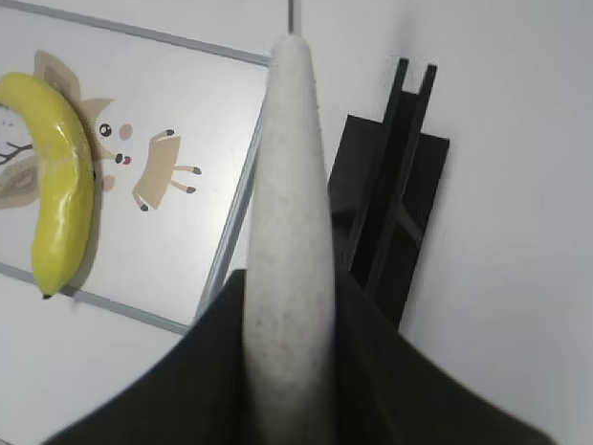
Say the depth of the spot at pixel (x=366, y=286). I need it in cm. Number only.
22.2

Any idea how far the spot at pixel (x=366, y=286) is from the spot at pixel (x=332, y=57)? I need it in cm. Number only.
20.8

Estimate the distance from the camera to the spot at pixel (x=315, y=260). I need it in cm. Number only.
9.6

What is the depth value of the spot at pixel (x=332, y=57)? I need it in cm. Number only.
35.8

